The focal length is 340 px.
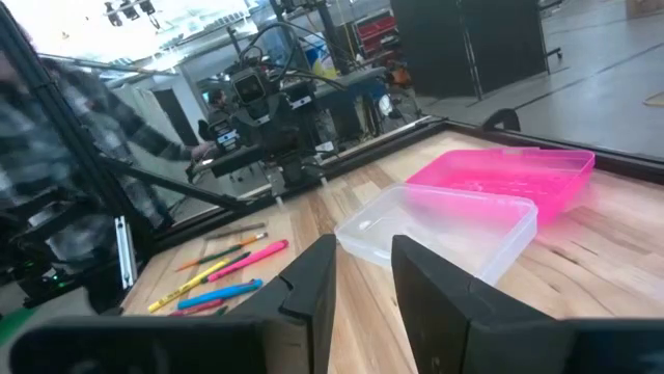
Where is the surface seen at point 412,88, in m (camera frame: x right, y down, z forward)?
(1.160, -1.458, 4.860)

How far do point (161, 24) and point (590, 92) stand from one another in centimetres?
474.1

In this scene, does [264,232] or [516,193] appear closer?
[516,193]

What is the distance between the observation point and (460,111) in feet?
12.99

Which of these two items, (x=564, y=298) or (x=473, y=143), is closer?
(x=564, y=298)

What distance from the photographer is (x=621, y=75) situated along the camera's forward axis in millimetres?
3174

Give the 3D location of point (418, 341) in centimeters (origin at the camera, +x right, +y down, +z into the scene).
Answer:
(2.1, 3.7, 8.3)

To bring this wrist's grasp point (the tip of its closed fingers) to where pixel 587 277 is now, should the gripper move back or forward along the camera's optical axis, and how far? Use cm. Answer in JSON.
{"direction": "forward", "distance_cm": 17.6}

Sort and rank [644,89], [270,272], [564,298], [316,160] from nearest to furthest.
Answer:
[564,298] < [270,272] < [316,160] < [644,89]

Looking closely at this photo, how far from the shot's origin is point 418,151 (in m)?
0.72

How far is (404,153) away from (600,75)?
3.84 m

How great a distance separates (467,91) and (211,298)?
4319 millimetres

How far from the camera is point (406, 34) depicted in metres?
4.52

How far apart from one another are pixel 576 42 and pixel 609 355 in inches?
216.12

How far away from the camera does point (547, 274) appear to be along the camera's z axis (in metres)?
0.30

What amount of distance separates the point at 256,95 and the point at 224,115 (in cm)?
6.4

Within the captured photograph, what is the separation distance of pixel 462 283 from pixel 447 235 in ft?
1.16

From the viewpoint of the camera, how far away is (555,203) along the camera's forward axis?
0.35 metres

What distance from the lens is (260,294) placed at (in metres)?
0.07

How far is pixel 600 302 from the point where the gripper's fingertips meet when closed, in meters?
0.26

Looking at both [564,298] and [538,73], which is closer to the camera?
[564,298]

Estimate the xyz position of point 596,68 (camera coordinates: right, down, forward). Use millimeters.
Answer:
(2732, -1260, 3450)

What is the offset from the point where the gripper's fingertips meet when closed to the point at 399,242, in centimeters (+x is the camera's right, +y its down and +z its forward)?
(0.9, -0.3, -1.0)

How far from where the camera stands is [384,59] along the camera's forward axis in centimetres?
476.5

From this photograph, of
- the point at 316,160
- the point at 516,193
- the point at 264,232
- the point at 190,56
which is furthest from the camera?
the point at 190,56

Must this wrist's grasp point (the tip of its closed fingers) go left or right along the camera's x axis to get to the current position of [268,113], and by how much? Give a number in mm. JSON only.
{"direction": "left", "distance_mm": 116}

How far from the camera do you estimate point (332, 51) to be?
1544mm
